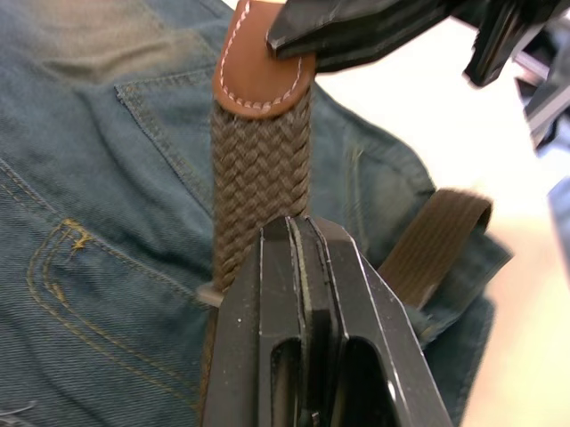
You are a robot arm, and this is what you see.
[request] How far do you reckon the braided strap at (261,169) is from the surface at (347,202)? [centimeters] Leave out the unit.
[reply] 13.8
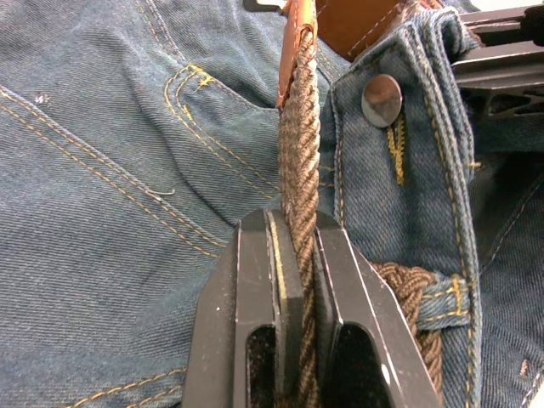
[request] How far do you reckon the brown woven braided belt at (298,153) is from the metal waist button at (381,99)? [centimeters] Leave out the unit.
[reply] 4.2
